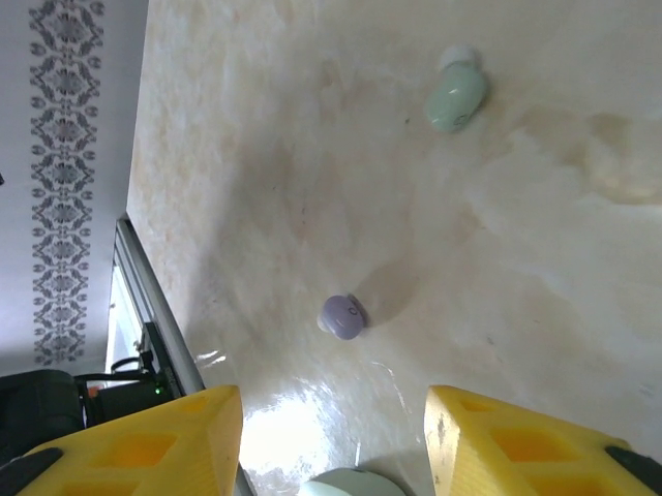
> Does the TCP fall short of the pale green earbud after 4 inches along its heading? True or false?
false
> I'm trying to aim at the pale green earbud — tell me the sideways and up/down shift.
1.5 inches right; 2.3 inches up
